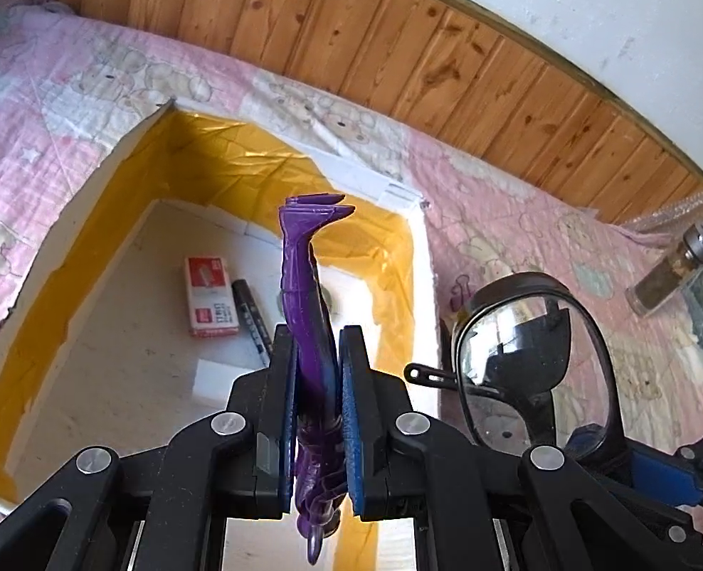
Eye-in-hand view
depth to pixel x=465, y=178 (cm): 64
depth to pixel x=307, y=395 (cm): 10
depth to pixel x=547, y=52 (cm): 56
depth to pixel x=434, y=421 (cm): 8
